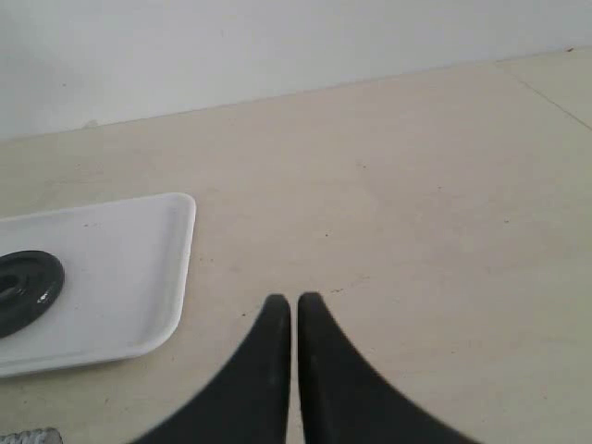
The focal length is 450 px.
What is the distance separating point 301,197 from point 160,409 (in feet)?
0.75

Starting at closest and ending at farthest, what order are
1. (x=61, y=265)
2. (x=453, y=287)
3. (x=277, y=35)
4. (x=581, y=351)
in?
1. (x=581, y=351)
2. (x=453, y=287)
3. (x=61, y=265)
4. (x=277, y=35)

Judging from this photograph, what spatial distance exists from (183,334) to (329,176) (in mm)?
220

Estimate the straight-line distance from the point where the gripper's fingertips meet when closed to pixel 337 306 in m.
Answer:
0.22

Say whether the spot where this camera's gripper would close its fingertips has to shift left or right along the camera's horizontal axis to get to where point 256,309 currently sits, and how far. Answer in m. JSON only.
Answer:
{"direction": "left", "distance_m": 0.030}

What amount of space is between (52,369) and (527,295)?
336mm

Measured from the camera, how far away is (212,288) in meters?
0.37

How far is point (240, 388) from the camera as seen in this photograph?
7.5 centimetres

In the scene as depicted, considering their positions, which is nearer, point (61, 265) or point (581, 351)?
point (581, 351)

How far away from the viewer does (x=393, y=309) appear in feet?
1.07

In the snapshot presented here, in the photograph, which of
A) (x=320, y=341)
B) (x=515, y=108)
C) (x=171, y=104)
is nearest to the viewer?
(x=320, y=341)

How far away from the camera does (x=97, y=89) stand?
0.61m

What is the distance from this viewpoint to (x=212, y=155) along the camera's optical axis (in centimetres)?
54.0

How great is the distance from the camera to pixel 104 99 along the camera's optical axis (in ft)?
2.05

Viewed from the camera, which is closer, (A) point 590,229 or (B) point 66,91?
(A) point 590,229

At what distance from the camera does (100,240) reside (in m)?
0.43

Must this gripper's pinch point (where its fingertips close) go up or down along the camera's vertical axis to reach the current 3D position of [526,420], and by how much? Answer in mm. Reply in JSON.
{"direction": "down", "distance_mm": 87}

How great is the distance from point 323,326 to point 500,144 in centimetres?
44.5

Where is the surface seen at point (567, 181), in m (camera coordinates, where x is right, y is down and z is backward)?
(0.248, -0.020, -0.417)

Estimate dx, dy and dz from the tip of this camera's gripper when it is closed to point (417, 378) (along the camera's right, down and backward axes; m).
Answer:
(0.074, 0.074, -0.162)

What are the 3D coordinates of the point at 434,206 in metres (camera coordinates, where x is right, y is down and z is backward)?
(0.126, 0.003, -0.412)

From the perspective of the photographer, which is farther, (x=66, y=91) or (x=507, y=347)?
(x=66, y=91)

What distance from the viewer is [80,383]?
312mm

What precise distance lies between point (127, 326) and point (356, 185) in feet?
0.80

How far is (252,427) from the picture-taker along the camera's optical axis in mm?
63

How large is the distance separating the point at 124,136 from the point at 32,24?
0.16 m

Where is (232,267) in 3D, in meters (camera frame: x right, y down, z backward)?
(-0.052, 0.054, -0.383)
